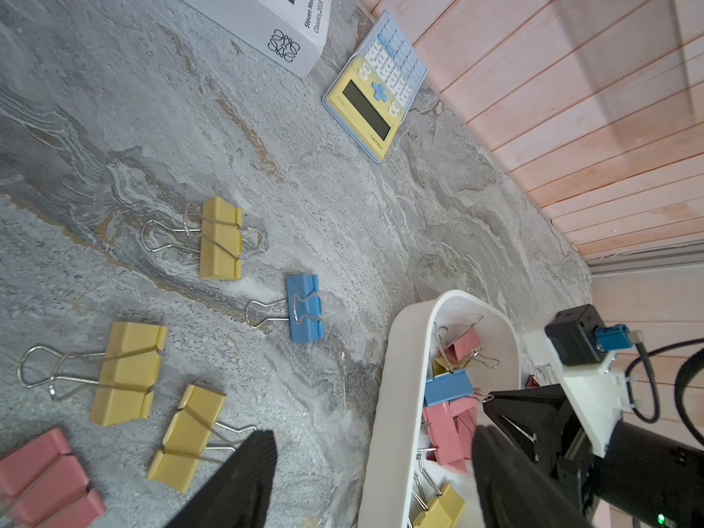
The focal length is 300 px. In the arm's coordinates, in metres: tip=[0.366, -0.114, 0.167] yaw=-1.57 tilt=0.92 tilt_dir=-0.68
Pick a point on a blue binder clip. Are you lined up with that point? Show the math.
Blue binder clip: at (303, 303)
Going straight down, the gripper lands at: (240, 382)
Offset right in the image ≈ 0.037 m
Offset up in the image ≈ 0.052 m
Image right, in the arm's axes = (cos(yaw), sin(yaw)) = (cos(-1.57), sin(-1.57)) = (0.001, -1.000)
Image up, in the arm's axes = (-sin(yaw), cos(yaw)) = (1.000, 0.001)
Move = offset right · image right + offset up · image up = 0.037 · (0.001, -1.000) + 0.052 · (1.000, 0.001) = (0.052, -0.037) m
Goal = tip + move = (0.366, -0.114) + (0.052, -0.037) = (0.418, -0.151) m
Length of the move = √(0.052² + (-0.037)²) = 0.064 m
Lined up (within 0.02 m)? 0.064 ≥ 0.02, so no
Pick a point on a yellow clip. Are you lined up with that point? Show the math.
Yellow clip: at (133, 360)
Going straight down, the gripper lands at: (240, 382)
Offset right in the image ≈ -0.061 m
Offset up in the image ≈ 0.018 m
Image right, in the arm's axes = (cos(yaw), sin(yaw)) = (cos(-1.57), sin(-1.57)) = (0.001, -1.000)
Image up, in the arm's axes = (-sin(yaw), cos(yaw)) = (1.000, 0.001)
Move = offset right · image right + offset up · image up = -0.061 · (0.001, -1.000) + 0.018 · (1.000, 0.001) = (0.018, 0.061) m
Goal = tip + move = (0.366, -0.114) + (0.018, 0.061) = (0.384, -0.053) m
Length of the move = √(0.018² + 0.061²) = 0.064 m
Lined up (within 0.02 m)? 0.064 ≥ 0.02, so no
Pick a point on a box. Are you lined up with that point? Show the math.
Box: at (283, 28)
Going straight down, the gripper lands at: (240, 382)
Offset right in the image ≈ 0.001 m
Offset up in the image ≈ 0.246 m
Image right, in the arm's axes = (cos(yaw), sin(yaw)) = (cos(-1.57), sin(-1.57)) = (0.001, -1.000)
Image up, in the arm's axes = (-sin(yaw), cos(yaw)) = (1.000, 0.001)
Move = offset right · image right + offset up · image up = 0.001 · (0.001, -1.000) + 0.246 · (1.000, 0.001) = (0.246, -0.001) m
Goal = tip + move = (0.366, -0.114) + (0.246, -0.001) = (0.612, -0.115) m
Length of the move = √(0.246² + (-0.001)²) = 0.246 m
Lined up (within 0.02 m)? 0.246 ≥ 0.02, so no
